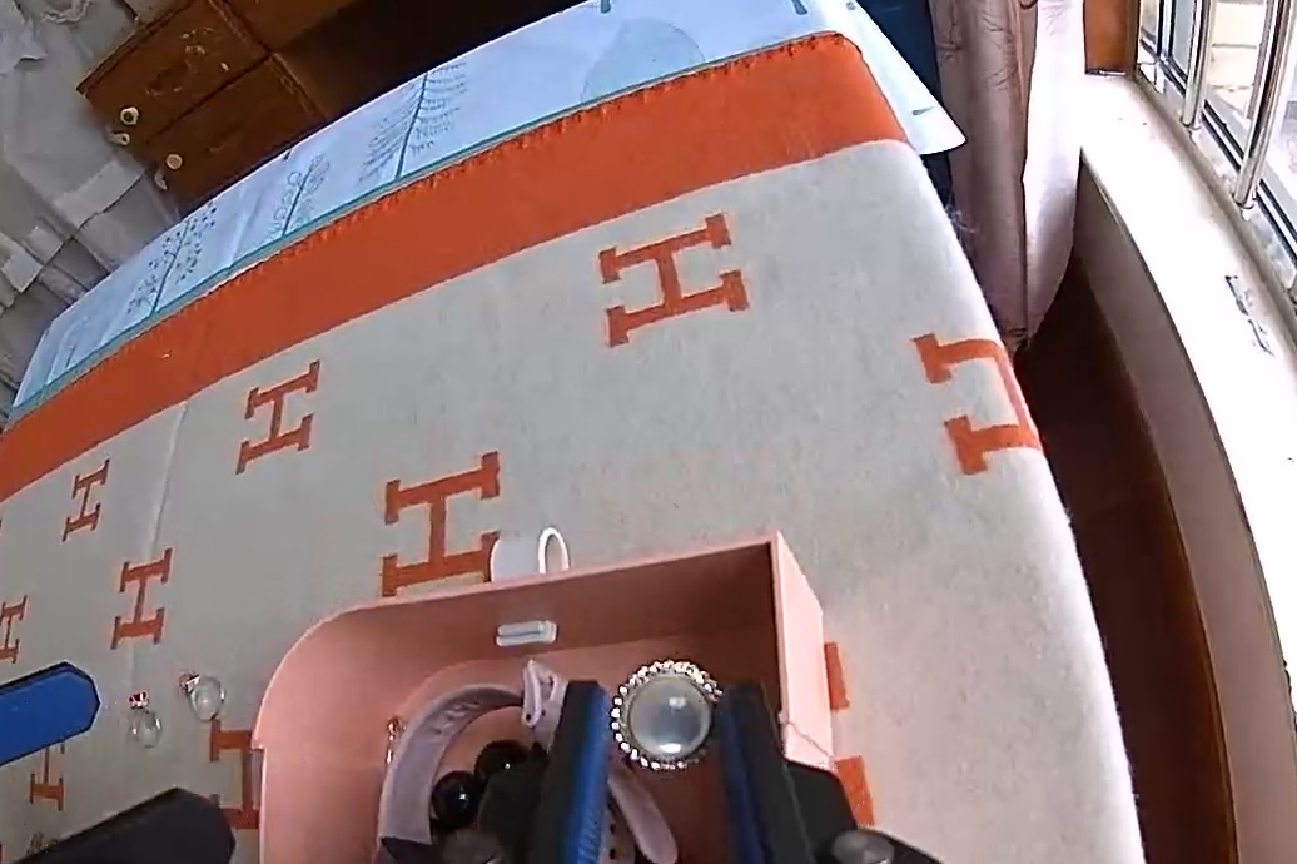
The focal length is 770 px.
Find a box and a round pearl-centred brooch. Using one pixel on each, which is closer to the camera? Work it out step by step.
Box: pixel (635, 589), depth: about 15.7 cm
Round pearl-centred brooch: pixel (671, 720), depth: about 13.3 cm
Compare the depths: 13.3 < 15.7
Answer: round pearl-centred brooch
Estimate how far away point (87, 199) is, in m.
1.002
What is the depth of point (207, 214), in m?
0.439
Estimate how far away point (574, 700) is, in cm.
11.4
